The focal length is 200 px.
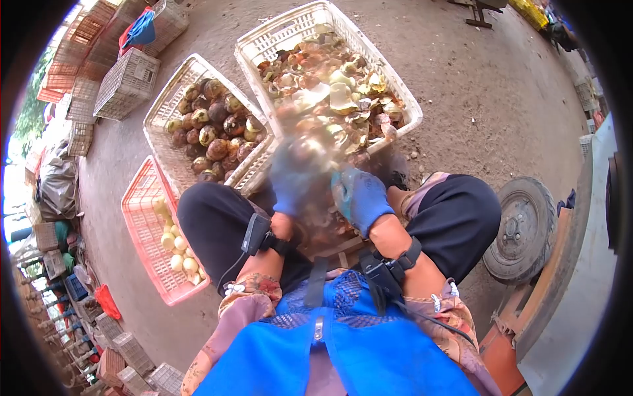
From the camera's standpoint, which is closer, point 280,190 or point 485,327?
point 280,190

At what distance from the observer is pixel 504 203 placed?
1.632 feet

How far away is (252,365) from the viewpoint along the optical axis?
0.514 ft

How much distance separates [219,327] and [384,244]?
0.871 feet

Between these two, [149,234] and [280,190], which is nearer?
[280,190]

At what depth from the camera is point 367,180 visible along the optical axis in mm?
321

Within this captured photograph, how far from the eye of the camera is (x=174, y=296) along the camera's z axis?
620 mm

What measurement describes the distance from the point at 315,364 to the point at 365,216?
22.0 centimetres

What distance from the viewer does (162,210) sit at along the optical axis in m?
0.757

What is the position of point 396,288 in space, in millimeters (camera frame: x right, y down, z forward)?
(129, 134, 276)

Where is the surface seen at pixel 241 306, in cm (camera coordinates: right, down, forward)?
(-10.3, 14.9, 24.9)

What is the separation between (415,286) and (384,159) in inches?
20.66

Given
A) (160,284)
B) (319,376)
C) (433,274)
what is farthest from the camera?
(160,284)

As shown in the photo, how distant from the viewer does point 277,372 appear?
0.500ft

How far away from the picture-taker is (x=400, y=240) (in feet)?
0.947

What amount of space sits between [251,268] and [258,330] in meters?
0.153

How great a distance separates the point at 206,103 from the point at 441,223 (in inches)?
31.16

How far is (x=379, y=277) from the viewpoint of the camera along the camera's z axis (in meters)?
0.275

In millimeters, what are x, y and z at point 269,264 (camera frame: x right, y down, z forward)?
(-78, 111, 346)

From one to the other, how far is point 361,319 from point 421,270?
125mm

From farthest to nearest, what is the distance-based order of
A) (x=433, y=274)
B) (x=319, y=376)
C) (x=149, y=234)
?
(x=149, y=234) → (x=433, y=274) → (x=319, y=376)

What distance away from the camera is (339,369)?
0.453 feet

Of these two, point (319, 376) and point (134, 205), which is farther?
point (134, 205)
